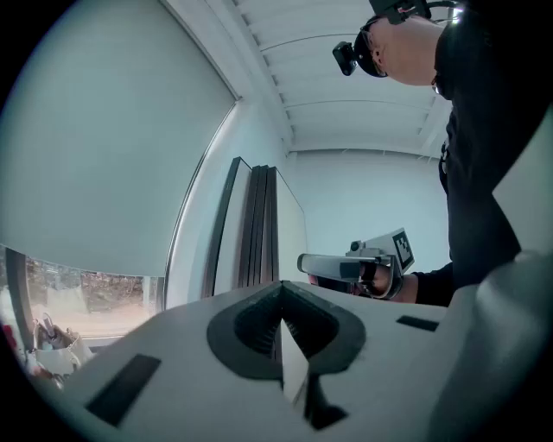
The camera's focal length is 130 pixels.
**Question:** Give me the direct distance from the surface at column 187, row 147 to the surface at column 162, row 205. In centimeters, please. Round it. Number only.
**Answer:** 44

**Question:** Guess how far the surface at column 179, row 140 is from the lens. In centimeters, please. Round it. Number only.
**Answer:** 67

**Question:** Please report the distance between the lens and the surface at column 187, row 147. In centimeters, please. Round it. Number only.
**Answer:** 73

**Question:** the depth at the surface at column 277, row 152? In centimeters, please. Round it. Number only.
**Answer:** 154

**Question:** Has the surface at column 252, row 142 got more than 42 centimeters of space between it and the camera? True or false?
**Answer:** true

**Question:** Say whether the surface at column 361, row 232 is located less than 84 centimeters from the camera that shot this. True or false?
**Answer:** false

